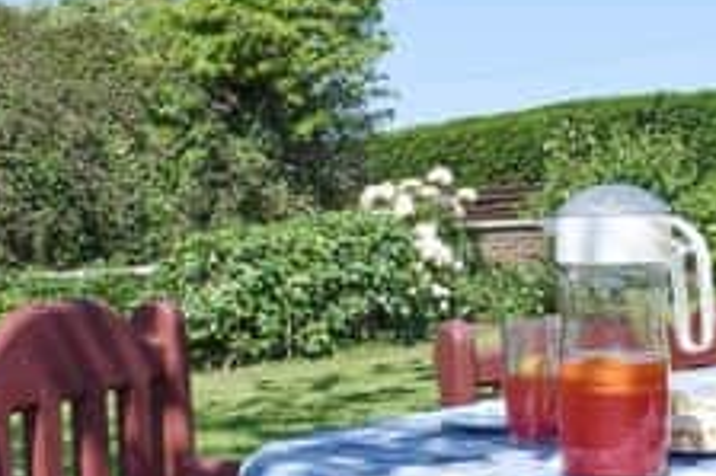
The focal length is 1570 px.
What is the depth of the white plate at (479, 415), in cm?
249.8
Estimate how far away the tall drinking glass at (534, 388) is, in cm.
226.2
